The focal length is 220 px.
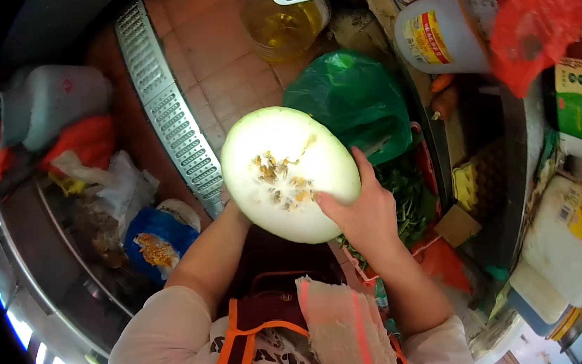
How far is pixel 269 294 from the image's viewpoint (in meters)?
0.401

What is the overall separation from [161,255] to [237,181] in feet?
2.356

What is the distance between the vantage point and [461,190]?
0.494 m

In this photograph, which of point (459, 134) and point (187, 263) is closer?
point (187, 263)

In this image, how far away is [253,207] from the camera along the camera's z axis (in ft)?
1.066

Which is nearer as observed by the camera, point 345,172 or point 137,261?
point 345,172

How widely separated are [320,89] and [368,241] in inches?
18.93

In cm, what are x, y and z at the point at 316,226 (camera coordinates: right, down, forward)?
(3.5, 6.3, 30.1)

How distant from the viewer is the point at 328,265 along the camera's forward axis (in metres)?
0.547

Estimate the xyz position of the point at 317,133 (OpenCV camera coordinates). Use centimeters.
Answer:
(3.0, -5.6, 24.5)

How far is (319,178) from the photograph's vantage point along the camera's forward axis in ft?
0.878

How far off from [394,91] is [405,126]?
8.7 centimetres

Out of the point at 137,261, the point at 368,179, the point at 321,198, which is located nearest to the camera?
the point at 368,179

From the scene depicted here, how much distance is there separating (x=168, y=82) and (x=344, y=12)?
802mm

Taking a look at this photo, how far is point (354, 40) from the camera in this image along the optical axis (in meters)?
0.630

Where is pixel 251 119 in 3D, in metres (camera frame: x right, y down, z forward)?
(-0.052, -0.080, 0.273)

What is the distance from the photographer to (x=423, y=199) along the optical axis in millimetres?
600

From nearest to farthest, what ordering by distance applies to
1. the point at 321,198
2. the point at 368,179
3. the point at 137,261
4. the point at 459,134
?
the point at 368,179 < the point at 321,198 < the point at 459,134 < the point at 137,261

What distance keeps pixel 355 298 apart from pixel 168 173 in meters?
1.011

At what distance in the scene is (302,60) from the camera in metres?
0.769

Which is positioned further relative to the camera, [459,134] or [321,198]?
[459,134]

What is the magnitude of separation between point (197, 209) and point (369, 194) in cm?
98.2

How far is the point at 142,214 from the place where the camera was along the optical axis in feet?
2.351
